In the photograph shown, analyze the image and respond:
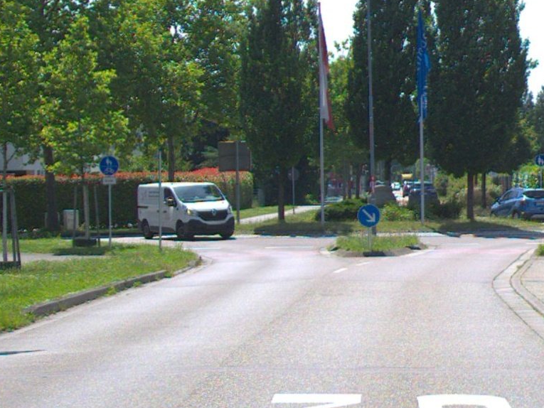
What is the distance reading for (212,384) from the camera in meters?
18.3

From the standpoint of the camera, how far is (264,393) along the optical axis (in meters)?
17.6

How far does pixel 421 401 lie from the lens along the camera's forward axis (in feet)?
55.0

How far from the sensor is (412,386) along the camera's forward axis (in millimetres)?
18207

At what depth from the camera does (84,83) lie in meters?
77.6
